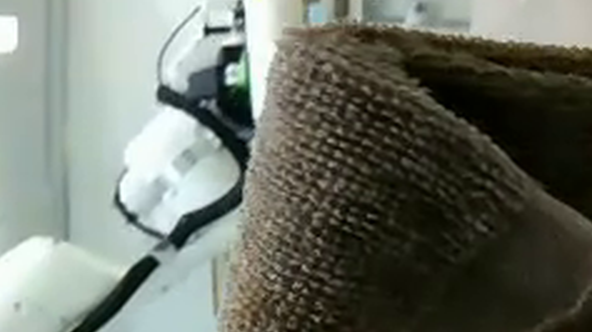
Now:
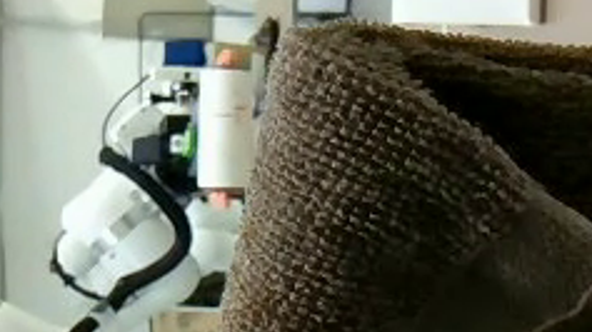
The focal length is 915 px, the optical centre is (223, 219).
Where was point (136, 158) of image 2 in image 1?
[193, 94]
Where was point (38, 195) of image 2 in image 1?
[104, 129]
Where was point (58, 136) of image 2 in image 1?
[124, 68]
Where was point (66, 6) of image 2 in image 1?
out of view
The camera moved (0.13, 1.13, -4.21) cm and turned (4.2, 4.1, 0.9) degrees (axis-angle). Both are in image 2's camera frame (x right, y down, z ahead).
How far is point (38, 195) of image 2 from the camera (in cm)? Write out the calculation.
In image 1: (104, 129)
Lens distortion: small
Corrected for the turn = (104, 129) rotated by (-4.2, -4.1, -0.9) degrees = (36, 198)
Disparity in y = 198 - 195 = 3 px, too small to triangulate
Estimated depth ≈ 590.3 cm
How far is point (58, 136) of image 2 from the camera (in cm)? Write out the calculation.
In image 1: (124, 68)
Lens distortion: small
Corrected for the turn = (124, 68) rotated by (-4.2, -4.1, -0.9) degrees = (56, 137)
Disparity in x = 56 - 58 = -2 px, too small to triangulate
Estimated depth ≈ 589.3 cm
